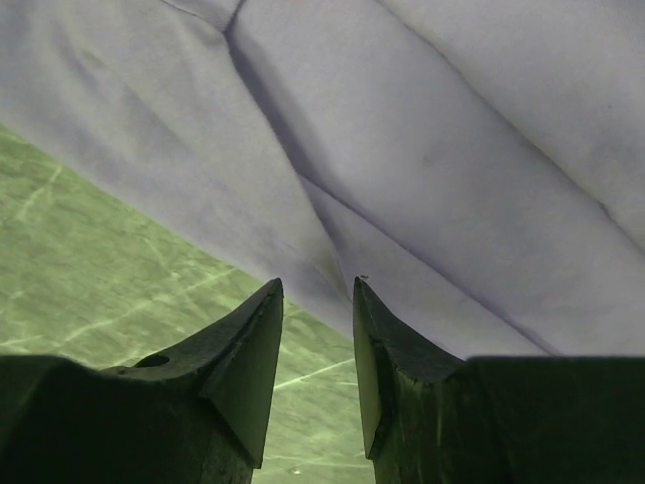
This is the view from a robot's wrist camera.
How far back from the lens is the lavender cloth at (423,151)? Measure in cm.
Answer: around 14.8 centimeters
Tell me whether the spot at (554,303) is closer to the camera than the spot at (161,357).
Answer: no
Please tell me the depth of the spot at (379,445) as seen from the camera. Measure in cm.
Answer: around 7.2 centimeters
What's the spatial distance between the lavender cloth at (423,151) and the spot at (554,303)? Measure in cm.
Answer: around 9.4 centimeters
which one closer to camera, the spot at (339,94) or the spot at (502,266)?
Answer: the spot at (339,94)
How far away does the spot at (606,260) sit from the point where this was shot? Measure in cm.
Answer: around 16.2 centimeters
